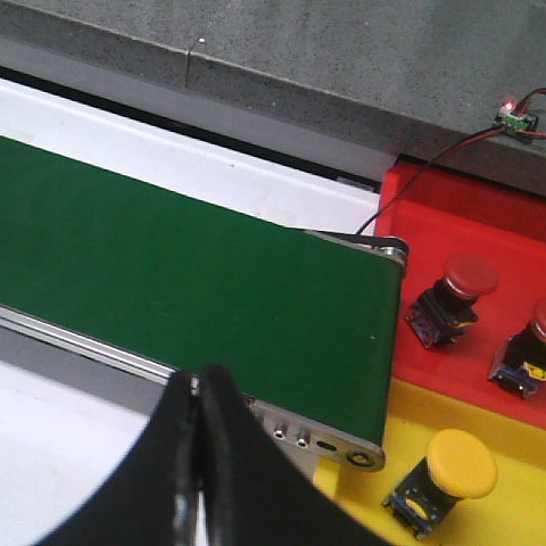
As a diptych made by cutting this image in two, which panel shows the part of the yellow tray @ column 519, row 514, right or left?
right
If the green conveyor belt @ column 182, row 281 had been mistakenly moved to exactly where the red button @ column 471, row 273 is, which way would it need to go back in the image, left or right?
left
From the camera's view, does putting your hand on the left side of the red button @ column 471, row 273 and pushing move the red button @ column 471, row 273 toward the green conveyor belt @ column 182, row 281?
no
